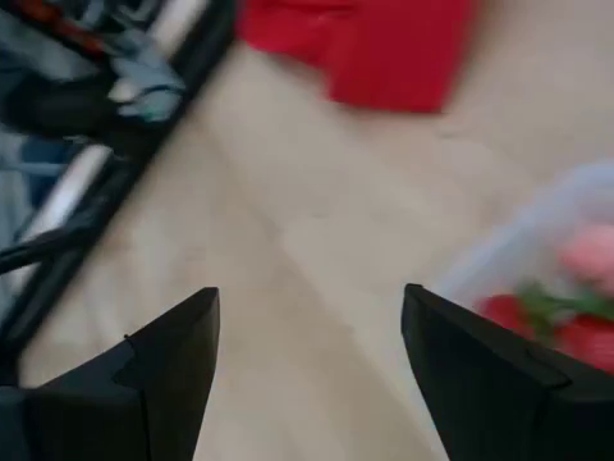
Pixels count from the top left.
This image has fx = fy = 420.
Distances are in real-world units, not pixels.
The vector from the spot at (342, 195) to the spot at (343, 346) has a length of 10.5 cm.
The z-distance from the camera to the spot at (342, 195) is 30.1 cm.
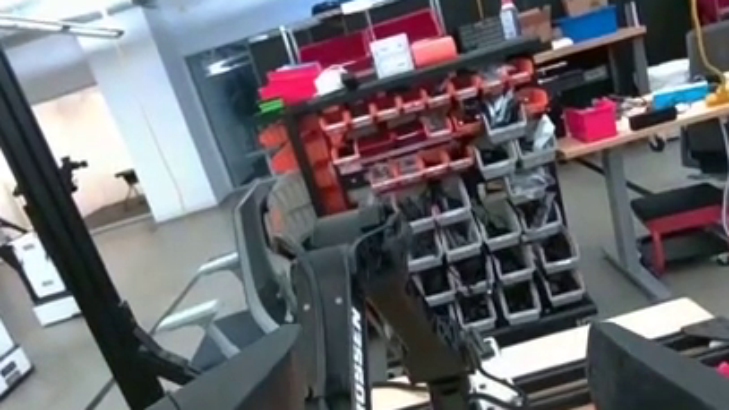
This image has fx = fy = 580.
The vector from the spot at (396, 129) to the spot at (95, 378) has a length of 244.7 cm.
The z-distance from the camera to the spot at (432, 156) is 228.7 cm.
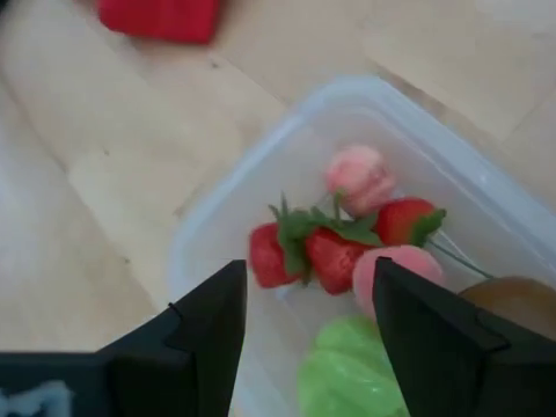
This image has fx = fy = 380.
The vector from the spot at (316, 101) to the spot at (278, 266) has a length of 9.8 cm.
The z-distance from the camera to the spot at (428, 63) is 18.9 cm.
